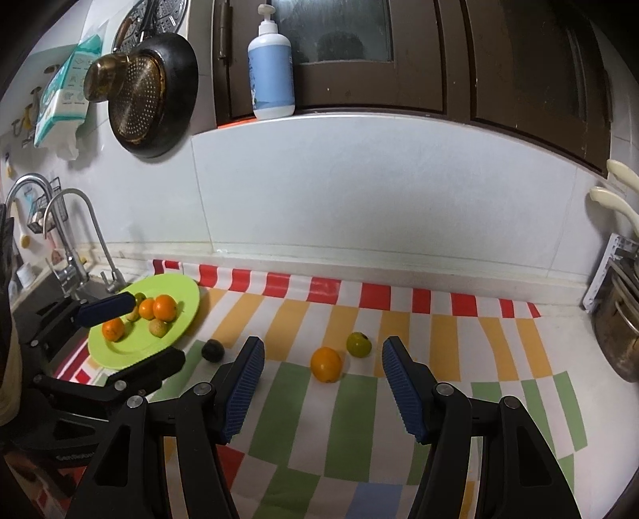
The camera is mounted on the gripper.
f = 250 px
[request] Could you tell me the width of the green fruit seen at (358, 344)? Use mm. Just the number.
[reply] 28
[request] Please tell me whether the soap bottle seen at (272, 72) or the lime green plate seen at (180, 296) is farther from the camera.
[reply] lime green plate
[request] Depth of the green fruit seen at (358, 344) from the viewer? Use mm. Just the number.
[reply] 256
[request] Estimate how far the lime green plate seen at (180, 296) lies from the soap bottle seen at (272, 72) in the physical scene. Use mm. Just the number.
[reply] 361
